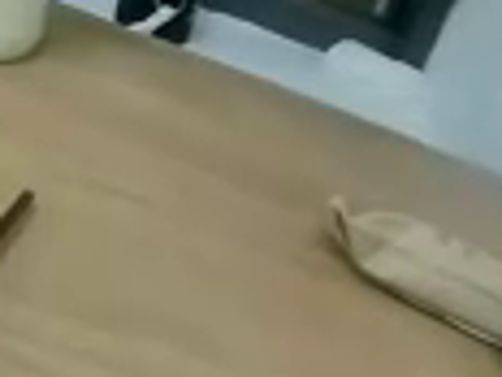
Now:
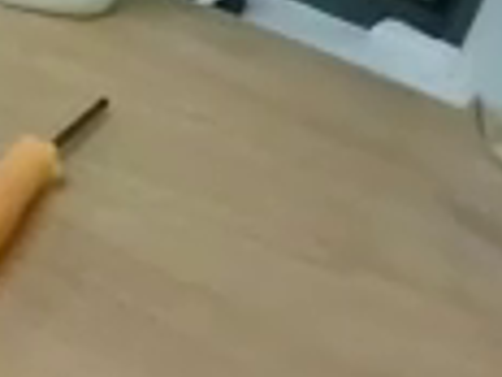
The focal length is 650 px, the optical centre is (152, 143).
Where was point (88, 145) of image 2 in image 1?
[2, 265]
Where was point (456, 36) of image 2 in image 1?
[417, 58]
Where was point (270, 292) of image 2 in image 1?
out of view
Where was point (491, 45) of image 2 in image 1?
[461, 66]
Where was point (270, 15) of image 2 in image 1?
[217, 42]
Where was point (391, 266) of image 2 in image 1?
out of view
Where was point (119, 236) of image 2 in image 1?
out of view
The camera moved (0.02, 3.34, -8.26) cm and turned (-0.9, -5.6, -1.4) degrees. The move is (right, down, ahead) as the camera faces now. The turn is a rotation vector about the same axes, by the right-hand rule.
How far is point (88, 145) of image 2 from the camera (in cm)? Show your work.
Same point in image 1: (2, 265)
Lens distortion: small
Corrected for the turn = (2, 265) rotated by (0.9, 5.6, 1.4) degrees = (65, 250)
Disparity in y = 250 - 145 = 105 px
Pixels from centre = 250 - 143 = 107 px
Depth = (focal length * move down - pixels from centre * move ahead) / disparity = (650 * 3.34 - 107 * (-8.26)) / 105 = (2171 - (-883.82)) / 105 = 3054.82 / 105 = 29.1 cm
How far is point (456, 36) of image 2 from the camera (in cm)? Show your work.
Same point in image 1: (417, 58)
Lens distortion: too large to triangulate
Estimated depth: about 80.8 cm
